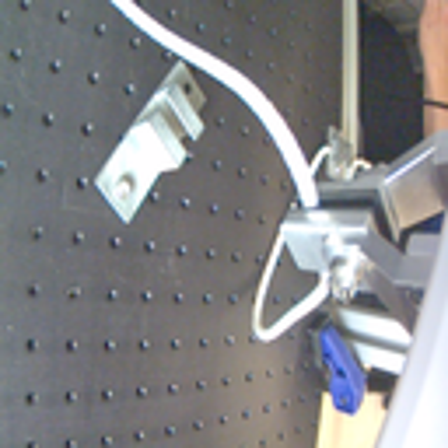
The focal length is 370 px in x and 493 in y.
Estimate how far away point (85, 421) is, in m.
0.210
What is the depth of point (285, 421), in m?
0.326
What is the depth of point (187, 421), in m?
0.258
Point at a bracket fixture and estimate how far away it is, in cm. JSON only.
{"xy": [148, 138], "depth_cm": 21.6}
